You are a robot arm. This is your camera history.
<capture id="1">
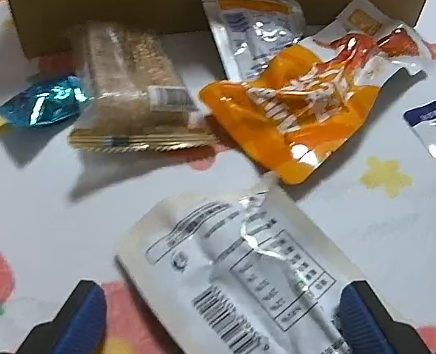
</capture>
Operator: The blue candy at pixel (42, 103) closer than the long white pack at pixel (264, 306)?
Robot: no
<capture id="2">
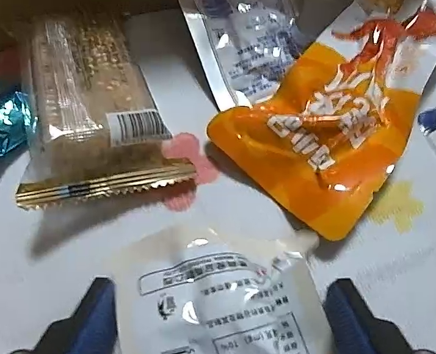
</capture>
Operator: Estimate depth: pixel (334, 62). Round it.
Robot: 16 cm
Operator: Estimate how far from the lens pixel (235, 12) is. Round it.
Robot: 16 cm
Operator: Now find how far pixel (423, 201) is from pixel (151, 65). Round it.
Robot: 14 cm
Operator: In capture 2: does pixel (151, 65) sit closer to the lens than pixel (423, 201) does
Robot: no
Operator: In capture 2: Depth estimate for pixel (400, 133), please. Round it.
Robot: 14 cm
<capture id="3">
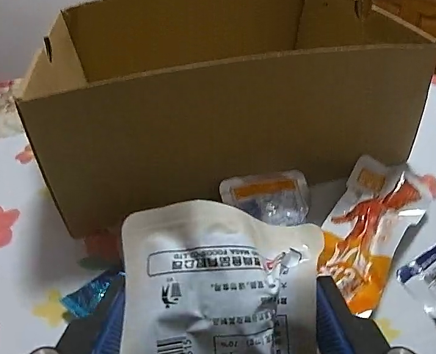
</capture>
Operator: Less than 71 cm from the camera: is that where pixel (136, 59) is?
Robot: yes
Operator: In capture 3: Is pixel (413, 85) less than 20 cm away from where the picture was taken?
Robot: no
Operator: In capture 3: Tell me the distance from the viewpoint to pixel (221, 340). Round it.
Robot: 10 cm
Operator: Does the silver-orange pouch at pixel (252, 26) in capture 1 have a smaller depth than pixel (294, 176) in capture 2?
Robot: no
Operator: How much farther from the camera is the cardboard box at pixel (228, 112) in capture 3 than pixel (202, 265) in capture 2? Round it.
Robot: 11 cm
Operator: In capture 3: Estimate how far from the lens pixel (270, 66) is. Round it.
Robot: 22 cm
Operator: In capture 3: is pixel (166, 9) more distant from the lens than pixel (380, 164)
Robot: yes
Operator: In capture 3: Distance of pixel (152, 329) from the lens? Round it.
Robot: 10 cm
